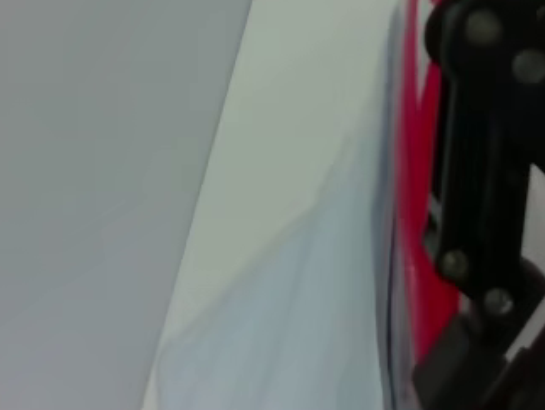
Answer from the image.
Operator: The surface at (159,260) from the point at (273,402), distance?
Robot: 15.2 cm
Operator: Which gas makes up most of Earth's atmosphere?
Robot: nitrogen
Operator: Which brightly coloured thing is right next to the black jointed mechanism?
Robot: a red strip
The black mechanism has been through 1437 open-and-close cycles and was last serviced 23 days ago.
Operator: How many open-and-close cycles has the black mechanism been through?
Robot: 1437 cycles
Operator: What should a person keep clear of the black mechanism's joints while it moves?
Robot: their fingers
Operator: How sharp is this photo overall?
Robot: It is soft and blurry, with little fine detail.
